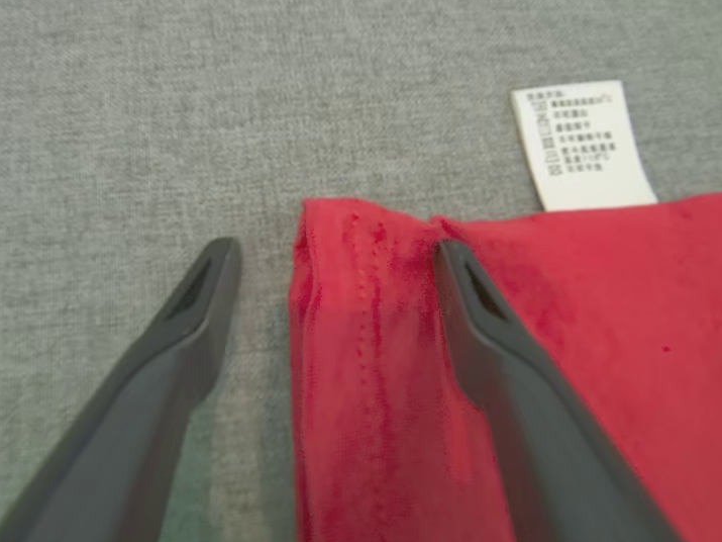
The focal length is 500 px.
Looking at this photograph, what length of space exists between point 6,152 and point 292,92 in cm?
6.2

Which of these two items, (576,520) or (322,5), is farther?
(322,5)

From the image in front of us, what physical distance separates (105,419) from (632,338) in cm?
9.6

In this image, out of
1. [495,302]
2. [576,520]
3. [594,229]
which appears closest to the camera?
[576,520]

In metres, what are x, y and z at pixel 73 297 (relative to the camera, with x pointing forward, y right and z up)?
(0.090, -0.055, -0.005)

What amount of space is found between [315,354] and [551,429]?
0.136 feet

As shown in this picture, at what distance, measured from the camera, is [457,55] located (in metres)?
0.114

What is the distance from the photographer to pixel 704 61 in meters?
0.124

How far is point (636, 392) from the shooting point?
0.328 feet

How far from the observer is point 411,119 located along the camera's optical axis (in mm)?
108

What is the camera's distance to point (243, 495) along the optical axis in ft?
0.287

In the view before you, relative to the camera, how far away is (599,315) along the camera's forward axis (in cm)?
10.3

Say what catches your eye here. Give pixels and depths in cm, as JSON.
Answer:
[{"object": "care label", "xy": [584, 149], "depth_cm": 11.2}]

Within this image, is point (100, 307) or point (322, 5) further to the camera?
point (322, 5)

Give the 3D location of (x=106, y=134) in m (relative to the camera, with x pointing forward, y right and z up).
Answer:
(0.098, -0.054, 0.029)

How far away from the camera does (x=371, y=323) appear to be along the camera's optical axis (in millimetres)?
96

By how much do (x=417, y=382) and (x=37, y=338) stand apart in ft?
0.234

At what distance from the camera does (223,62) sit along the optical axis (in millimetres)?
105
